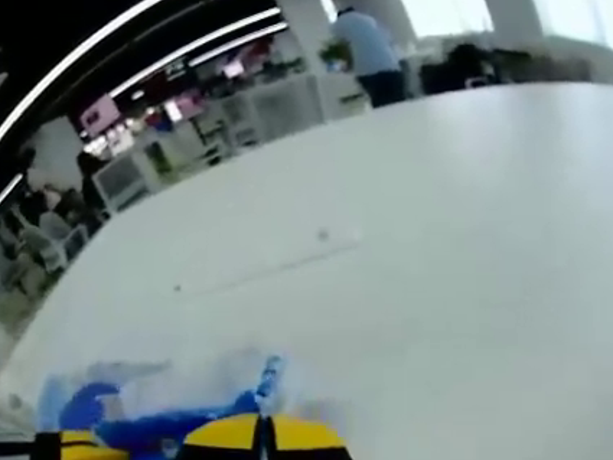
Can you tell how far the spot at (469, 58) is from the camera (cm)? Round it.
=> 175 cm or so.
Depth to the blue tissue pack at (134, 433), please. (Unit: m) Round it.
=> Roughly 0.13 m from the viewpoint.
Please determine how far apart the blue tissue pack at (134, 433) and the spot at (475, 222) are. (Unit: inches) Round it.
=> Around 14 in, point to point.
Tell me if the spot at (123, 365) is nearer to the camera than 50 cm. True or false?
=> True.
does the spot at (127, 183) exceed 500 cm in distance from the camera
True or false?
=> False.
